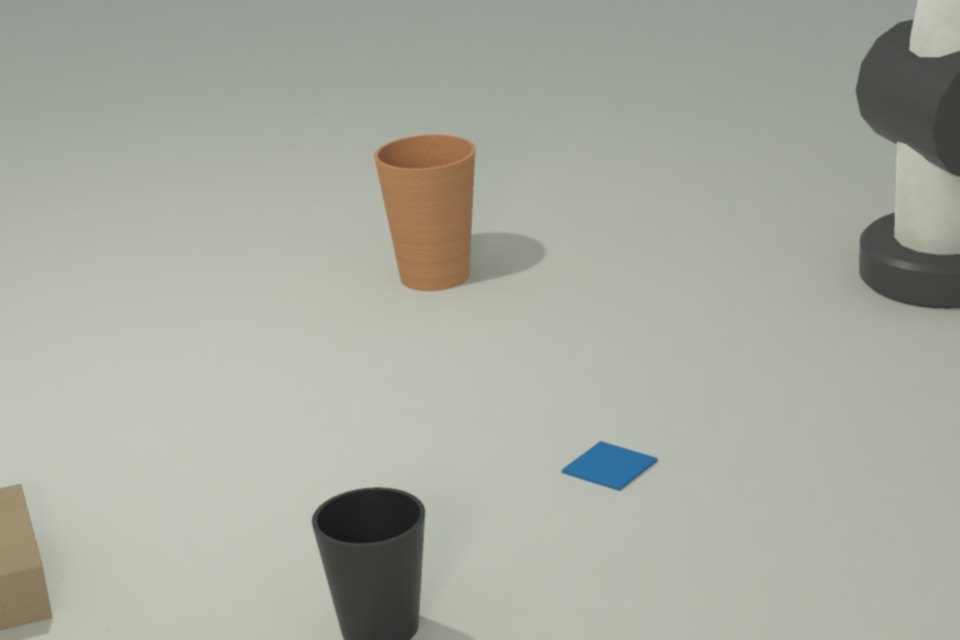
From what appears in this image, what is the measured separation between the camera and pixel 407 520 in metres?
1.12

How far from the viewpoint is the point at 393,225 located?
61.03 inches

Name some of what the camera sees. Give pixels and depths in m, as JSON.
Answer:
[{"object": "tile", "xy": [609, 465], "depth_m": 1.282}]

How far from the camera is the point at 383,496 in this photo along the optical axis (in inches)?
44.34

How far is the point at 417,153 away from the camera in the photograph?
1.58 m

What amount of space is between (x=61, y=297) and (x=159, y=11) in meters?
0.86

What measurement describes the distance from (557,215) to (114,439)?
49.5 cm

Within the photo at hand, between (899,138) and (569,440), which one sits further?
(899,138)

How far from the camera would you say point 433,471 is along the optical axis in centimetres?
129.6

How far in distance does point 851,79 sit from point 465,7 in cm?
53.6

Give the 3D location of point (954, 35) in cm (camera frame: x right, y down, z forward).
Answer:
(34.7, -20.8, 141.3)

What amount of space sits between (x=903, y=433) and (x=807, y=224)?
0.37 metres

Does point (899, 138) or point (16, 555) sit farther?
point (899, 138)

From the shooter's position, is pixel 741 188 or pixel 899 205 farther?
pixel 741 188

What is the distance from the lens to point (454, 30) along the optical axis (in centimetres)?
222.9

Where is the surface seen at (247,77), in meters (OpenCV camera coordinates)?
(-0.255, -0.266, 2.118)

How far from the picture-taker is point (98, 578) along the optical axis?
47.29 inches

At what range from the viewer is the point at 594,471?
1.28 meters
